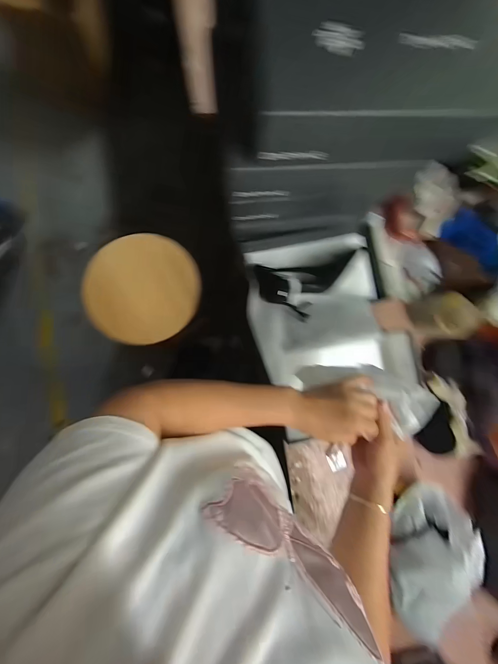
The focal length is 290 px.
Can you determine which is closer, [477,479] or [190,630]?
[190,630]

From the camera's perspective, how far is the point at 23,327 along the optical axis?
1.244m

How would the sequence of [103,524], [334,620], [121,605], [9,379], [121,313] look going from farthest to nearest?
[9,379], [121,313], [334,620], [103,524], [121,605]

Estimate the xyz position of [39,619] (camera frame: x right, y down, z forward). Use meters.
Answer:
(-0.096, 0.131, 0.137)

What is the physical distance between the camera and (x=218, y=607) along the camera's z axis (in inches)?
7.63

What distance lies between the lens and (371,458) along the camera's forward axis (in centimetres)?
43.3

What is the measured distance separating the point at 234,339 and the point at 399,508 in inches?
21.61

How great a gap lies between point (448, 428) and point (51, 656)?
0.743 m

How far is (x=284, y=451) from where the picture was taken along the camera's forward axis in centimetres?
65.7

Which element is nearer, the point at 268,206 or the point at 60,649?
the point at 60,649

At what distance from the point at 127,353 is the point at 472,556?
119.6 cm

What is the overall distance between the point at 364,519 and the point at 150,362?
3.334ft

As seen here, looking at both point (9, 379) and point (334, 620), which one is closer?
point (334, 620)

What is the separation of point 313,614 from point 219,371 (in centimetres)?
68.6

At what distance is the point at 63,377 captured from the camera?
1.206 m

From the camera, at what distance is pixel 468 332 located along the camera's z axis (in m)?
0.624

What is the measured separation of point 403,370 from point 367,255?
26.7cm

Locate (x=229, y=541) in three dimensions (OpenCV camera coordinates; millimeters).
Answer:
(-16, 161, 234)

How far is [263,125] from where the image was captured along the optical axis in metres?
0.668

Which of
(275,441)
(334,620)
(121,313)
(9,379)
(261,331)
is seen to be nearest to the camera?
(334,620)

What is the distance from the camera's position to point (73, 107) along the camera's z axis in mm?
1258

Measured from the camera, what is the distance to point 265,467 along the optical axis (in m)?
0.447

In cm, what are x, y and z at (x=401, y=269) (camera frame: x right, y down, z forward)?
(36.1, -15.2, 69.3)
